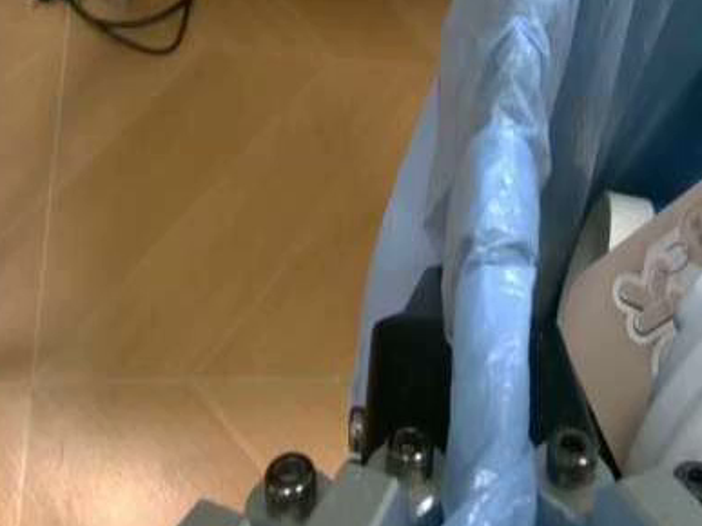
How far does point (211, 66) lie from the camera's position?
923 millimetres

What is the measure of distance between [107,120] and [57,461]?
358 mm

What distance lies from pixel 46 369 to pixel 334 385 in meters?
0.369

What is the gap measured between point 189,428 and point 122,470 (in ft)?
0.289

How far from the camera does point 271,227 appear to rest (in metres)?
0.874

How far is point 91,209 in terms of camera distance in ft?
2.774

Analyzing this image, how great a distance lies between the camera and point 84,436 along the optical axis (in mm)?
772

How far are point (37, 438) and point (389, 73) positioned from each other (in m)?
0.632

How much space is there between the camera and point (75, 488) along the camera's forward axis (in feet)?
2.479

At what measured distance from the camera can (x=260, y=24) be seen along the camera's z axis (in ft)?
3.125

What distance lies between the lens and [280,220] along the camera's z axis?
878 millimetres

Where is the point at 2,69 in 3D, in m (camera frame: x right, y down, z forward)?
(-0.481, -0.200, 0.877)

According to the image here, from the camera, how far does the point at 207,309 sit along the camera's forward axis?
0.833 meters

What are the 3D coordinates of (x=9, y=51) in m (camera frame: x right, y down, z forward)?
(-0.476, -0.221, 0.885)

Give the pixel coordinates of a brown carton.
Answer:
(682, 265)

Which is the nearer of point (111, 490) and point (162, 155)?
point (111, 490)
